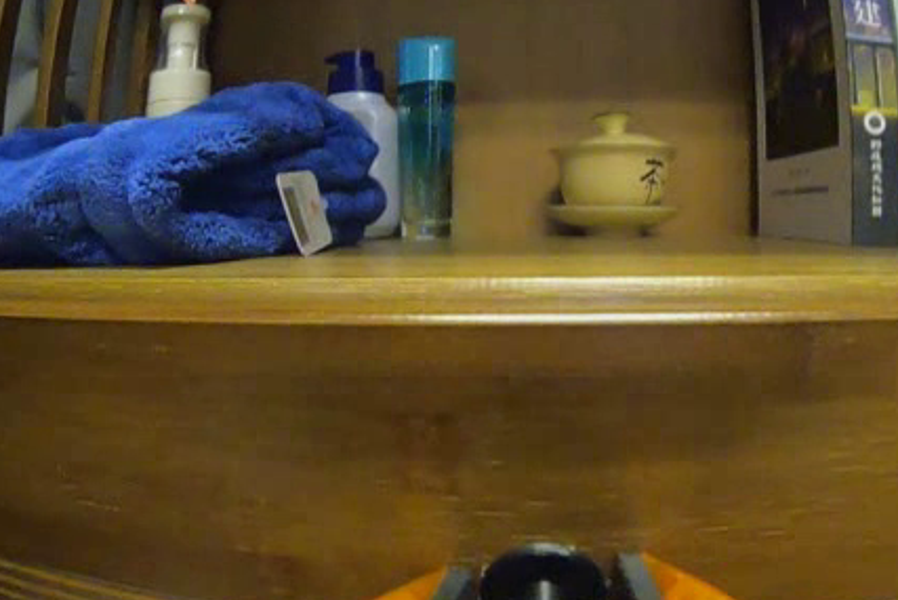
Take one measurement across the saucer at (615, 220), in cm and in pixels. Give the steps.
Real size ~ 7.1 cm
Edge pixels: (556, 217), (665, 219)
Size in the image = sqrt((665 - 556)**2 + (219 - 217)**2) = 109 px
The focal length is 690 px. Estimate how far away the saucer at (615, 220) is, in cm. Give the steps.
Depth = focal length * real size / size in the image = 690 * 7.1 / 109 = 44.9 cm
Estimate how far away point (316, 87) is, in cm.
51.1
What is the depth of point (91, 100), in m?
0.343
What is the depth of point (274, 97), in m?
0.278
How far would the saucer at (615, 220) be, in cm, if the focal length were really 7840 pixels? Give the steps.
Depth = focal length * real size / size in the image = 7840 * 7.1 / 109 = 510.7 cm
